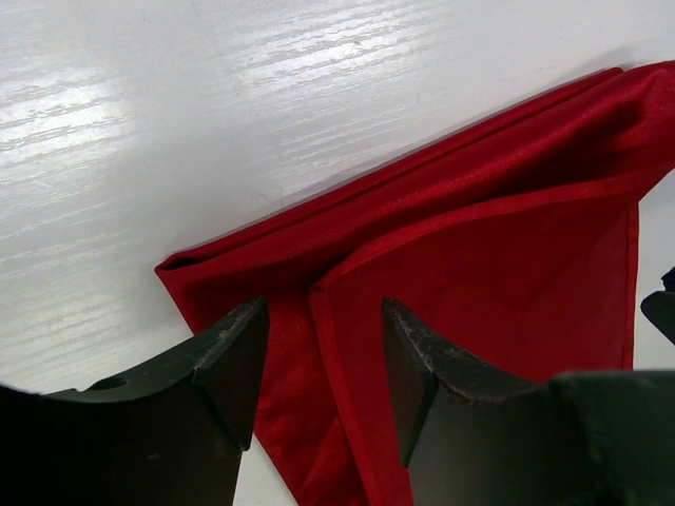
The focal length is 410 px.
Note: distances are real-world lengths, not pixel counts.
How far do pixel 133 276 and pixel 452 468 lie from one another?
130 mm

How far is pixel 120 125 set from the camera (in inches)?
5.21

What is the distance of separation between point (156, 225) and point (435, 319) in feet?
0.453

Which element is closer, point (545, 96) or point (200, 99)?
point (200, 99)

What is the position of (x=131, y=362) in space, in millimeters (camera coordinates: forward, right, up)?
(162, -83, -41)

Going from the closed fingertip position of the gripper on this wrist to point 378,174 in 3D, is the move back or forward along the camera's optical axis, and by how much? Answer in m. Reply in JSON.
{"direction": "forward", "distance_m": 0.020}

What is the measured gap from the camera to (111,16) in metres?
0.122

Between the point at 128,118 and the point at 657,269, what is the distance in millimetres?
320

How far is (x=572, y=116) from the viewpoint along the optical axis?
17.6 cm

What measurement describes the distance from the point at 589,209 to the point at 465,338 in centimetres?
8.9

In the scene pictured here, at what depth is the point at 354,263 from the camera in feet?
0.548

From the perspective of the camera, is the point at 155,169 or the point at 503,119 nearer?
the point at 155,169

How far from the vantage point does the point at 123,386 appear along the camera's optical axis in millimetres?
72

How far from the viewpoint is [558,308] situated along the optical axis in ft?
0.802

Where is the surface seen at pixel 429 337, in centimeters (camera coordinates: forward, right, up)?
(10.1, 2.2, -1.9)

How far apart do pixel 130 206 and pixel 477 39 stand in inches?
5.89

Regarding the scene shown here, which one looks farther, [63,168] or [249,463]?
[249,463]

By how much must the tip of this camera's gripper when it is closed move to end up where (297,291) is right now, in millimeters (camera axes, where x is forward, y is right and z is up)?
(23, -12, 3)

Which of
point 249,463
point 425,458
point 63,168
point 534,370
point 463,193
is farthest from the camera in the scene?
point 534,370

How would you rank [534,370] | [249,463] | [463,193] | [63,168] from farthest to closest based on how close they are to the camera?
1. [534,370]
2. [249,463]
3. [463,193]
4. [63,168]

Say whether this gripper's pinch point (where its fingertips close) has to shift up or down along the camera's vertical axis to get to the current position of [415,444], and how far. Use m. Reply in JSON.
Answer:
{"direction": "down", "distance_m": 0.023}

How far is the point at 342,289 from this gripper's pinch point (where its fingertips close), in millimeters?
31

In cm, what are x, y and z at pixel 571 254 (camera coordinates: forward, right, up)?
(21.9, 12.3, 0.2)

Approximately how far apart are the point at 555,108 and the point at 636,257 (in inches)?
5.52

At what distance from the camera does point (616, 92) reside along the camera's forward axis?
181mm

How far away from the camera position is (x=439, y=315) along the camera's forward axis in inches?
8.31

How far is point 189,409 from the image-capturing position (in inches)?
2.83
